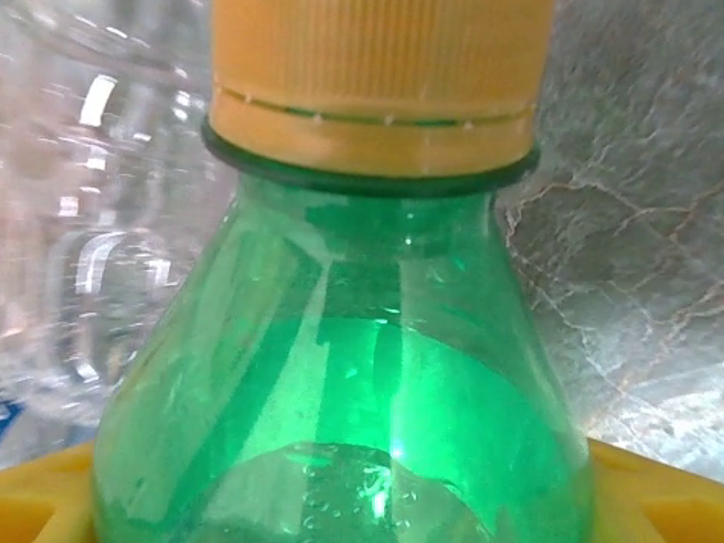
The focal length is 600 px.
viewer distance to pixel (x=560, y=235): 120 millimeters
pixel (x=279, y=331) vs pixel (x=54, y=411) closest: pixel (x=279, y=331)
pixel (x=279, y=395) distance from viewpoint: 67 millimeters
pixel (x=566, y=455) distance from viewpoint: 77 millimeters
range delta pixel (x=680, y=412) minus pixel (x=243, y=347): 51 millimeters
